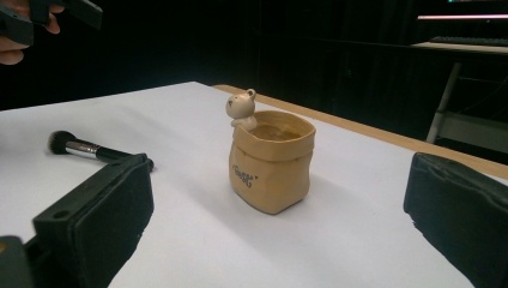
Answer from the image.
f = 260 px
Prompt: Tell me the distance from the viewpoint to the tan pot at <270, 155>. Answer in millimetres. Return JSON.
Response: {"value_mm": 216}

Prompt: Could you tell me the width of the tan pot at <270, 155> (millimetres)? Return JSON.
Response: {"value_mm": 76}

